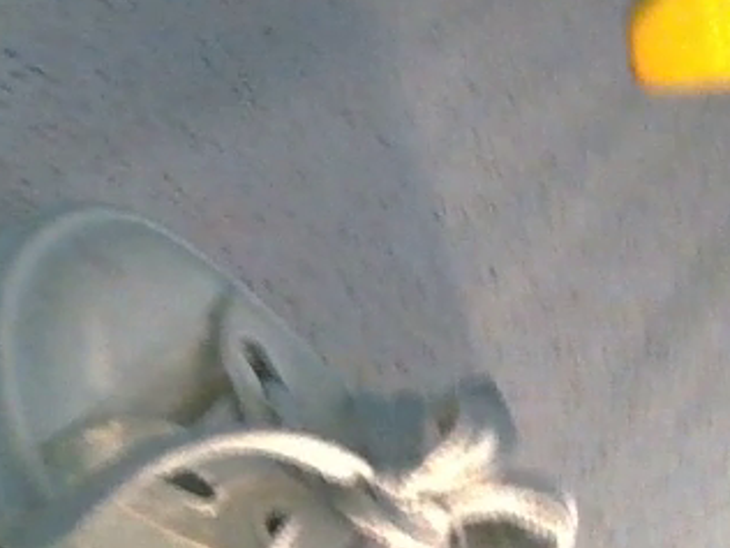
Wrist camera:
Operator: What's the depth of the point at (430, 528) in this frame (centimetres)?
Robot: 17.5
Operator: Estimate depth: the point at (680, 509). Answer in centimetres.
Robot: 34.8
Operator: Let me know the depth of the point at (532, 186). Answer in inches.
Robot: 16.0
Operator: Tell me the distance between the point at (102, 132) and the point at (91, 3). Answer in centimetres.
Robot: 5.7
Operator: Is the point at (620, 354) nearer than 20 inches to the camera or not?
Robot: yes
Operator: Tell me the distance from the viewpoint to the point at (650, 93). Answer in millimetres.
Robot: 511
